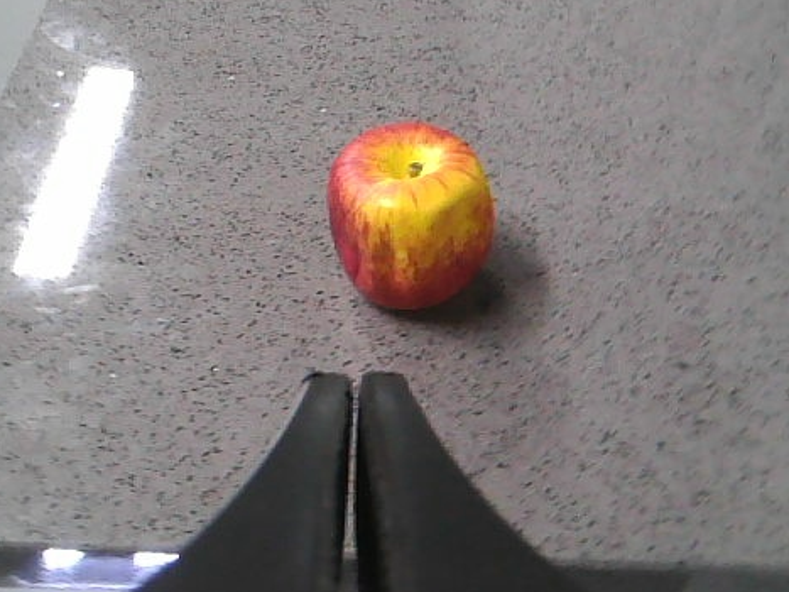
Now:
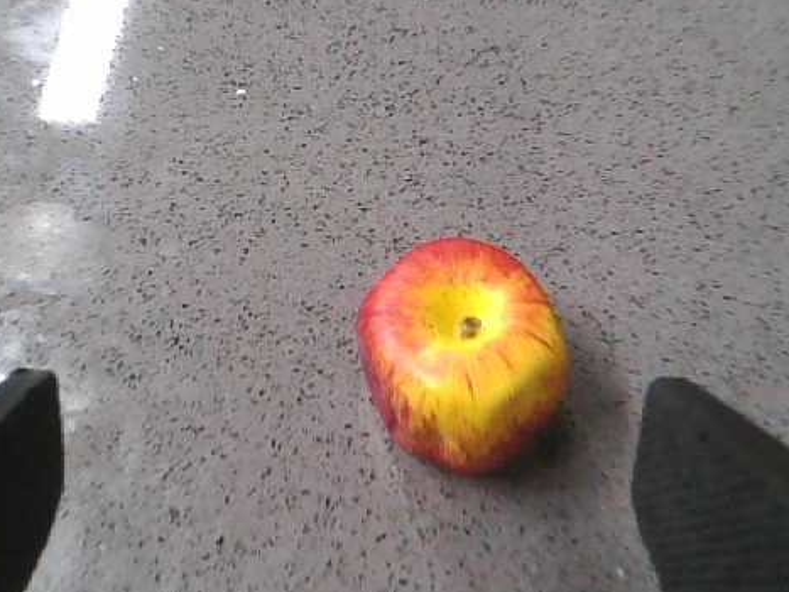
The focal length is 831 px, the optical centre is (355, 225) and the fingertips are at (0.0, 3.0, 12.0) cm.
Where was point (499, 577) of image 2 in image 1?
[444, 387]
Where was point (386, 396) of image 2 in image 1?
[350, 225]
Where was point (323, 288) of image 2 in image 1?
[299, 203]
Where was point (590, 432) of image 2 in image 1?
[517, 292]
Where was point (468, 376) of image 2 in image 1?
[413, 193]
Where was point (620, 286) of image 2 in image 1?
[540, 198]
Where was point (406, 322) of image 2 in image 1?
[365, 167]
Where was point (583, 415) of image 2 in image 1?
[511, 280]
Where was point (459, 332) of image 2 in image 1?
[406, 172]
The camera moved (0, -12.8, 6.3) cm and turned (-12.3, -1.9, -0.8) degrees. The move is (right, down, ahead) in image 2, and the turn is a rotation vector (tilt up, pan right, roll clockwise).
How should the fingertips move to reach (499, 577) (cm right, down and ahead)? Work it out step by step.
In image 1: (444, 387)
Lens distortion: small
With the camera's turn undone = (444, 387) rotated by (12.3, 1.9, 0.8) degrees = (469, 208)
Disparity in y = 208 - 577 = -369 px
Pixels from centre = 208 - 225 = -17 px
Depth = (focal length * move down - pixels from centre * move ahead) / disparity = (831 * (-12.8) - (-17) * 6.3) / (-369) = (-10636.8 - (-107.1)) / (-369) = -10529.7 / (-369) = 28.5 cm
Right of the camera = (x - centre x) * depth / focal length = (499 - 355) * 28.5 / 831 = 4.9 cm
Down from the camera = (y - centre y) * depth / focal length = (577 - 225) * 28.5 / 831 = 12.1 cm
From the fingertips = (right, down, depth) - fingertips = (4.9, 12.1, 28.5) - (0.0, 3.0, 12.0) = (4.9, 9.1, 16.5) cm
If I closed now, would that point be between the fingertips? no
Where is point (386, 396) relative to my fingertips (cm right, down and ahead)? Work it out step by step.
In image 1: (350, 225)
Lens distortion: small
With the camera's turn undone = (350, 225) rotated by (12.3, 1.9, 0.8) degrees = (379, 44)
Disparity in y = 44 - 396 = -352 px
Pixels from centre = 44 - 225 = -181 px
Depth = (focal length * move down - pixels from centre * move ahead) / disparity = (831 * (-12.8) - (-181) * 6.3) / (-352) = (-10636.8 - (-1140.3)) / (-352) = -9496.5 / (-352) = 27.0 cm
Right of the camera = (x - centre x) * depth / focal length = (386 - 355) * 27.0 / 831 = 1.0 cm
Down from the camera = (y - centre y) * depth / focal length = (396 - 225) * 27.0 / 831 = 5.6 cm
From the fingertips = (right, down, depth) - fingertips = (1.0, 5.6, 27.0) - (0.0, 3.0, 12.0) = (1.0, 2.6, 15.0) cm
If I closed now, would that point be between the fingertips? no
